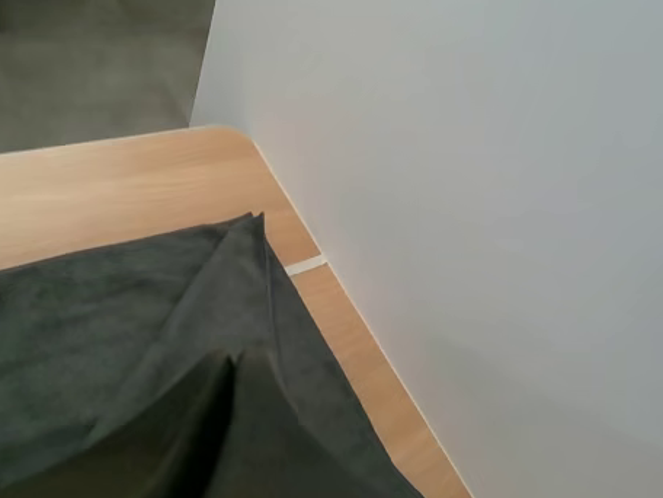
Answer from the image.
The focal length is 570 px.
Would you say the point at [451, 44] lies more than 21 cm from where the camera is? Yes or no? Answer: yes
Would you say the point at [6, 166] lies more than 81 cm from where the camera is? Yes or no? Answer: no
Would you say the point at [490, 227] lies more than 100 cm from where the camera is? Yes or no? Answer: no
